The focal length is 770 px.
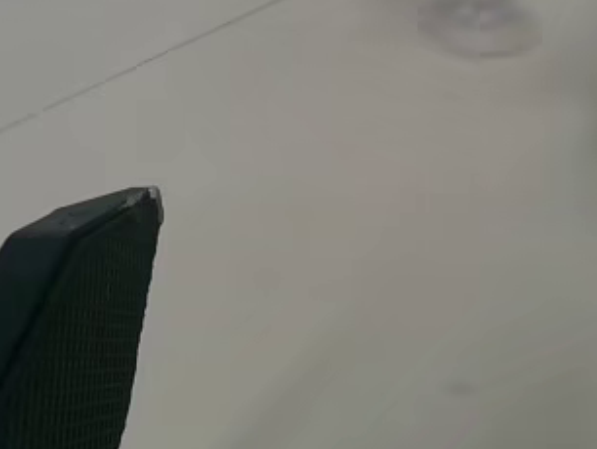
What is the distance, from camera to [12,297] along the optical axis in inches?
2.78

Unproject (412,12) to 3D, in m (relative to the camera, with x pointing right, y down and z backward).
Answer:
(0.062, -0.114, -0.403)

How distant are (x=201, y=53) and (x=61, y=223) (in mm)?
304

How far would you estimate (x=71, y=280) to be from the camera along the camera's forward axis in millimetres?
75

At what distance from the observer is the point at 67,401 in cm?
7.3

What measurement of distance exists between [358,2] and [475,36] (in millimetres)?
72

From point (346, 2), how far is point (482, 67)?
0.096 meters

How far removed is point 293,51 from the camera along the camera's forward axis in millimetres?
376

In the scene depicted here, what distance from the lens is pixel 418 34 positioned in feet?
1.266

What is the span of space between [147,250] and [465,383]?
0.152m

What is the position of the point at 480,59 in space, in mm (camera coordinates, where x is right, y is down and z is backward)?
(89, -81, -365)

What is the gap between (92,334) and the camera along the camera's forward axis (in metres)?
0.080

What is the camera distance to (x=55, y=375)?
7.1 centimetres

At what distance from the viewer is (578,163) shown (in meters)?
0.301

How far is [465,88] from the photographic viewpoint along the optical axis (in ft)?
1.136

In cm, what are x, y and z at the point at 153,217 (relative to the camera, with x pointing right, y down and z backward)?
(-1.9, -0.1, -10.2)
